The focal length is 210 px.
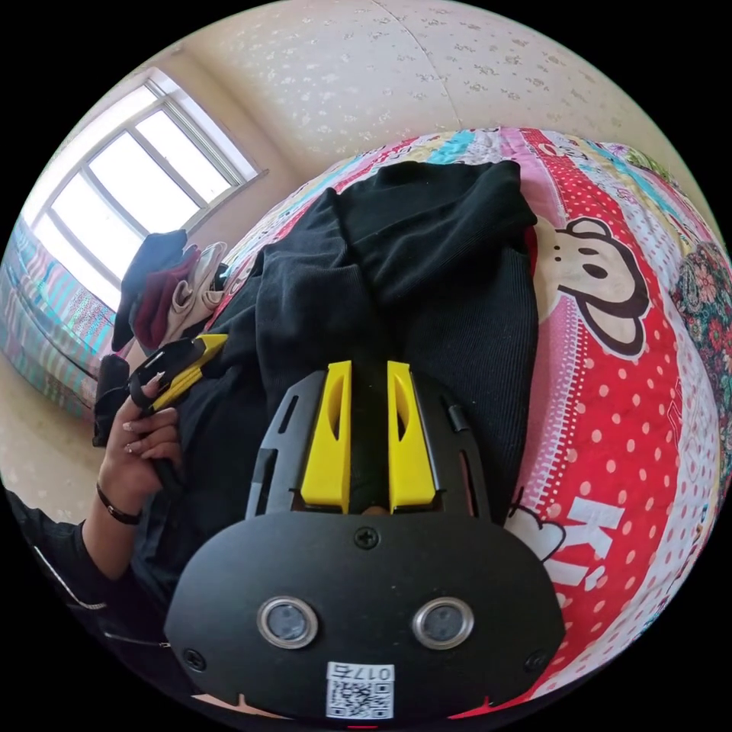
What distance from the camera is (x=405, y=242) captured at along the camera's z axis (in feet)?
0.677

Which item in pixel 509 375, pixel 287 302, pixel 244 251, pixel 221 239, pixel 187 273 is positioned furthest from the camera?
pixel 221 239

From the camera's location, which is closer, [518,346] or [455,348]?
[518,346]

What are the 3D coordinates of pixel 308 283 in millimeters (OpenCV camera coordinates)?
(-57, -87, 190)

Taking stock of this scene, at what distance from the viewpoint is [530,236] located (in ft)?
0.546

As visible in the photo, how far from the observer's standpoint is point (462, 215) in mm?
179

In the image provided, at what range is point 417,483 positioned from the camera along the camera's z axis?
0.205 ft

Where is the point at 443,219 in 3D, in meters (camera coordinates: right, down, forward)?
(0.094, -0.191, 0.214)

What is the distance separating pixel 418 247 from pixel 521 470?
214 mm

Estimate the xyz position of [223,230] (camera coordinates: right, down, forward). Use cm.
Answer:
(-103.7, -103.3, 112.5)

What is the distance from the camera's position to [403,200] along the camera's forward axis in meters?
0.285

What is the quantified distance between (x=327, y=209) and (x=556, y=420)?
1.608 ft

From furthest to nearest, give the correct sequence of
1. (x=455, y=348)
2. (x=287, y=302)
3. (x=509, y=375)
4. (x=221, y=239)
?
(x=221, y=239) → (x=287, y=302) → (x=455, y=348) → (x=509, y=375)

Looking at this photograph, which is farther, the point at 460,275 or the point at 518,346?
the point at 460,275

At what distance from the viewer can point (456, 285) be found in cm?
16.6

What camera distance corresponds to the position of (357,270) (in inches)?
7.47

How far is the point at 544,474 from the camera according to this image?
8.1cm

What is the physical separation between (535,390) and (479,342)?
0.049m

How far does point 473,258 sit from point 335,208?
0.347 meters

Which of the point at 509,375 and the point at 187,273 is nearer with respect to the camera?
the point at 509,375

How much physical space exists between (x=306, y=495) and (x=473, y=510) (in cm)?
5.4

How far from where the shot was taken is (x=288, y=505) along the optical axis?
0.055 meters

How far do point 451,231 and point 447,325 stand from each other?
11.9cm
